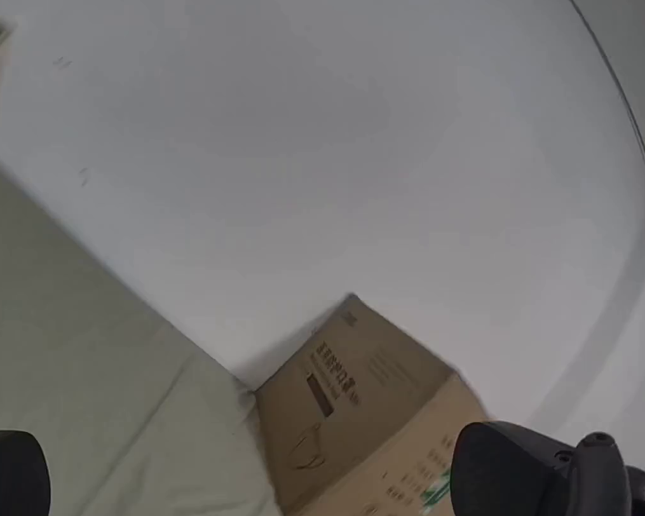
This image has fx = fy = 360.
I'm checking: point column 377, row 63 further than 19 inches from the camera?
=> Yes.
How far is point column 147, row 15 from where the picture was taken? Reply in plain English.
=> Depth: 35.1 inches.
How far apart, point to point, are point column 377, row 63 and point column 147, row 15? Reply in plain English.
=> It's about 31.3 inches.
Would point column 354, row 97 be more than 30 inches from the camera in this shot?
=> Yes.
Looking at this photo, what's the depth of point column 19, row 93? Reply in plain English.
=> 31.1 inches, roughly.
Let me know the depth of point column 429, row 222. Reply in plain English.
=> 52.4 inches from the camera.
